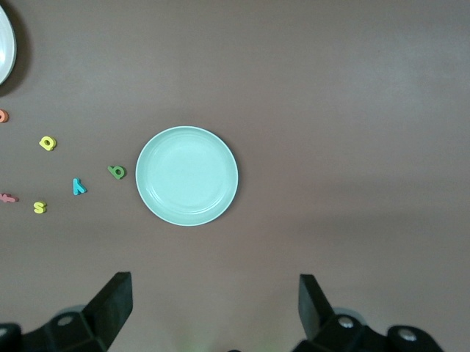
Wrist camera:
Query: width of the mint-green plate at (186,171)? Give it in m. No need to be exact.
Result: Best guess: 0.20 meters.
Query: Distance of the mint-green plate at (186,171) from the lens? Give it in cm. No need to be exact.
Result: It's 57 centimeters away.
